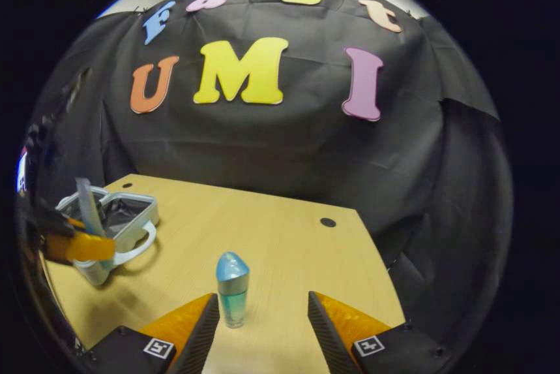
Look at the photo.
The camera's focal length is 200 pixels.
Along the camera's viewing axis, the blue cap at (232,269) is 216 mm out.
Edge to edge, the blue cap at (232,269) spans 37 mm.
